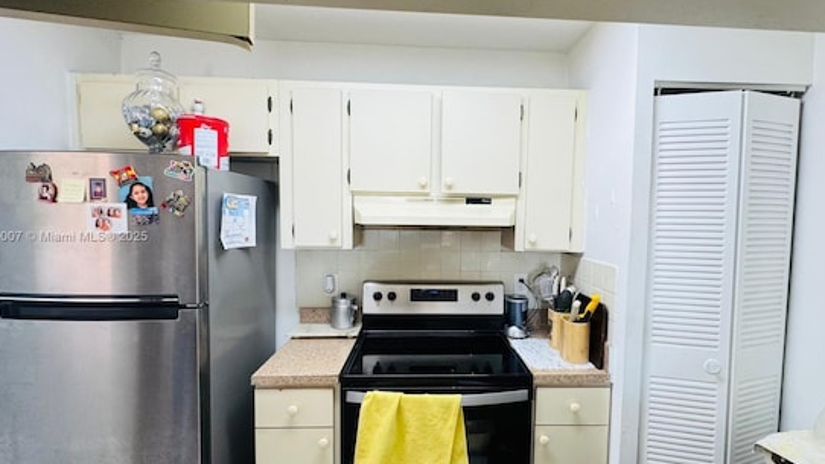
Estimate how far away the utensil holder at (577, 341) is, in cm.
174.3
